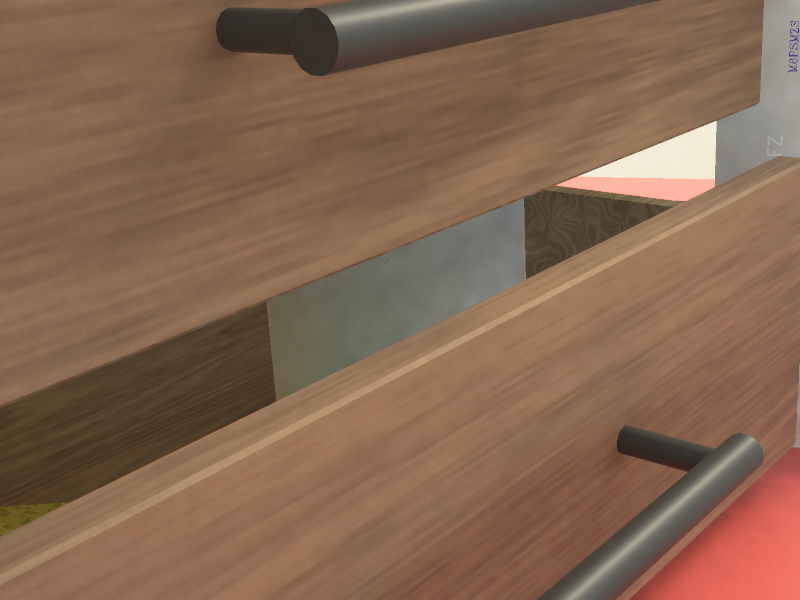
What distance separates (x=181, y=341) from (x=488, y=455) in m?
0.234

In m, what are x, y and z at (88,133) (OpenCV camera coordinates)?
(-0.051, -0.028, 0.196)

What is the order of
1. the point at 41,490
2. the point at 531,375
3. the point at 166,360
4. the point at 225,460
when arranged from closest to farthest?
1. the point at 225,460
2. the point at 531,375
3. the point at 41,490
4. the point at 166,360

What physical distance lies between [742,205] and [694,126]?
2.9 centimetres

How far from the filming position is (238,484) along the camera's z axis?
8.30 inches

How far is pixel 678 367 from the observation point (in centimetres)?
34.3

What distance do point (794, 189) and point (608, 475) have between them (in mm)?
130

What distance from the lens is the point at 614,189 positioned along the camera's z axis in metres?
0.853

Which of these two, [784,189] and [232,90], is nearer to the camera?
[232,90]

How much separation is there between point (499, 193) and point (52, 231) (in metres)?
0.127

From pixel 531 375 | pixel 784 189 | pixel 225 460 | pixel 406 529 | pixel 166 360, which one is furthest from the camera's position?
pixel 166 360

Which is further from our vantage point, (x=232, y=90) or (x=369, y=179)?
(x=369, y=179)

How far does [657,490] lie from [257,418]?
0.162m

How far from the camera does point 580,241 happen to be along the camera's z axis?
45.2 centimetres

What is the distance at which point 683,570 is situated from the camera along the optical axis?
1.261 ft

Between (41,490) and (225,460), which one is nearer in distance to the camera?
(225,460)

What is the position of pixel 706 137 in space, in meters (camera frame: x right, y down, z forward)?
(0.853, -0.452, 3.307)

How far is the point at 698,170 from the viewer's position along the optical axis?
10.940ft

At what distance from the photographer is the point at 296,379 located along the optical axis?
0.387 m

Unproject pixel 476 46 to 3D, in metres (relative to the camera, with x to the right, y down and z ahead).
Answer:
(0.018, -0.058, 0.274)

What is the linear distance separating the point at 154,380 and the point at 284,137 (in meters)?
0.260

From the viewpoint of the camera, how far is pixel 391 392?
0.241 m

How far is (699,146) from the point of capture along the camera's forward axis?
3312 mm
